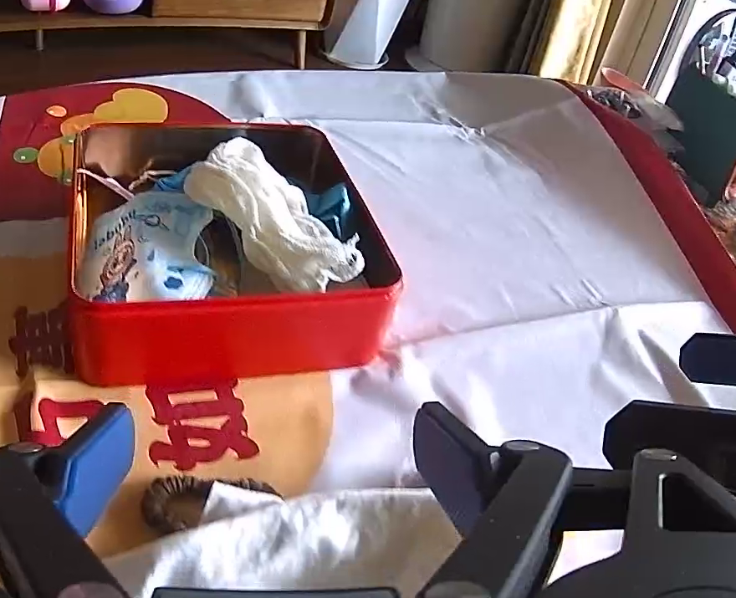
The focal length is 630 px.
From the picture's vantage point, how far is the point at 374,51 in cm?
189.2

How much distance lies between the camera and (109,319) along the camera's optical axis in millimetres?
287

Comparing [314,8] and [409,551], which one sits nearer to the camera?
[409,551]

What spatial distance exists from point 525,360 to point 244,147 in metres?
0.238

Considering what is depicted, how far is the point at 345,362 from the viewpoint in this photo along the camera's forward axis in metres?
0.374

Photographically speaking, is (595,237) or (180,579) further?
(595,237)

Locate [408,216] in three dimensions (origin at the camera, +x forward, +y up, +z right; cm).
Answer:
(51.9, 6.8, 3.4)

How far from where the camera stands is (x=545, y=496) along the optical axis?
86 mm

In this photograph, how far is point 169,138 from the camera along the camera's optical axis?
42.9 cm

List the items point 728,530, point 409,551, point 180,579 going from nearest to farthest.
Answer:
point 728,530 → point 180,579 → point 409,551

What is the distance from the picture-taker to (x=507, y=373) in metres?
0.412

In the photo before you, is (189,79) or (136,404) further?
(189,79)

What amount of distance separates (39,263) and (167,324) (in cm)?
14.1

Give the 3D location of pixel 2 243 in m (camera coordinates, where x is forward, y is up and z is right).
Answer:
(0.376, 0.036, -0.249)

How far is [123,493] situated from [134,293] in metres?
0.109

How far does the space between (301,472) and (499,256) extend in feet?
0.877

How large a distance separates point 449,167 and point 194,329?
0.360 m

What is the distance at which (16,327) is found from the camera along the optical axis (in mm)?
332

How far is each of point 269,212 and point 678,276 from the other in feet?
1.381

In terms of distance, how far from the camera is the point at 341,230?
39.3 centimetres

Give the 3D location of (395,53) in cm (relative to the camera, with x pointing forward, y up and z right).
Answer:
(203.5, 83.7, 11.0)

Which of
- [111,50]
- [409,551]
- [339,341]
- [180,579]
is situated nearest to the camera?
[180,579]

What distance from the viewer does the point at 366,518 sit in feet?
0.922
